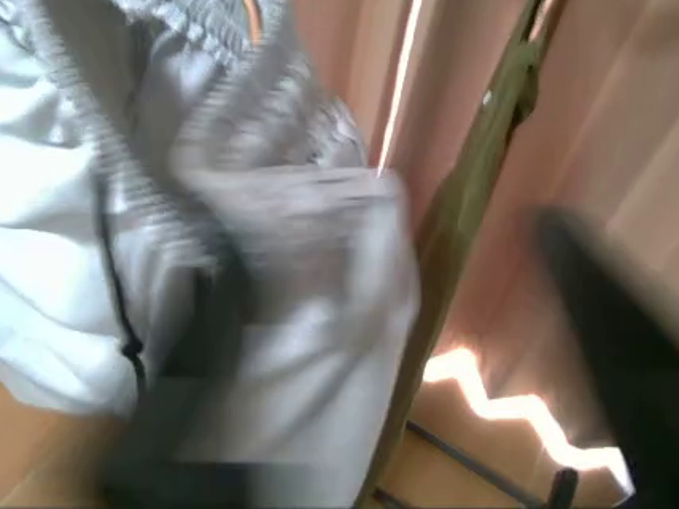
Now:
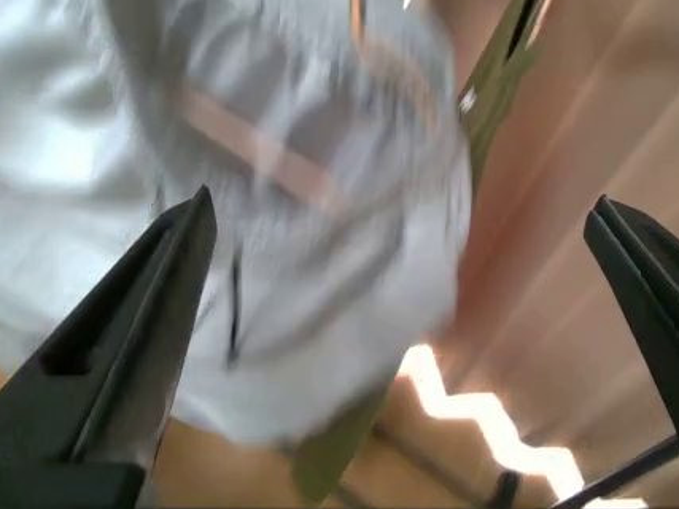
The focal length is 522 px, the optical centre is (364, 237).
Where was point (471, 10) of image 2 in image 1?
[485, 3]
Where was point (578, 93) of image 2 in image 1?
[604, 77]
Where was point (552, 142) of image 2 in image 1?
[581, 130]
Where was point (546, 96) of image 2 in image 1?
[571, 83]
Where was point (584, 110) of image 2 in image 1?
[613, 95]
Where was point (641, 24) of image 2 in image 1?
out of view
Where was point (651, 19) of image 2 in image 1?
out of view
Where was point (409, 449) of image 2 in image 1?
[458, 454]
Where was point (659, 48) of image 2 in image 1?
out of view
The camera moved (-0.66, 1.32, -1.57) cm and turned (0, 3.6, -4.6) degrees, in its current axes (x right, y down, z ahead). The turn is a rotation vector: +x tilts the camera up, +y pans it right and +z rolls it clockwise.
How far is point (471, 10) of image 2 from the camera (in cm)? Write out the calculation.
Match in image 1: (485, 3)
Lens distortion: small
Without the rotation = (485, 3) rotated by (0, -3.6, 4.6) degrees = (469, 15)
Disparity in y = 15 − 10 = 5 px, too small to triangulate
Depth ≈ 70.6 cm
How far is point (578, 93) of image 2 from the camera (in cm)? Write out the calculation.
Match in image 1: (604, 77)
Lens distortion: small
Without the rotation = (604, 77) rotated by (0, -3.6, 4.6) degrees = (577, 99)
Disparity in y = 99 − 93 = 6 px, too small to triangulate
Depth ≈ 71.2 cm
